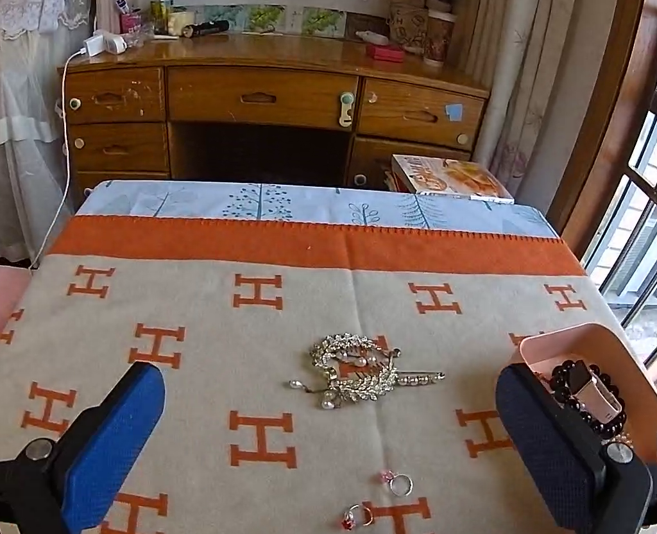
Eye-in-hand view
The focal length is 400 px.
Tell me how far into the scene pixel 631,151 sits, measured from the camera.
It's 67.1cm away.
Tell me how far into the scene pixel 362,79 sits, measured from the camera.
It's 88.8cm away.
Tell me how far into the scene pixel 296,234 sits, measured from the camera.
It's 44.0cm away.
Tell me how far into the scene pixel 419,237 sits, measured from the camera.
It's 46.2cm away.
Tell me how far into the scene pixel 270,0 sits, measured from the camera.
It's 117.4cm away.
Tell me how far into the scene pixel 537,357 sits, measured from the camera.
It's 32.1cm away.
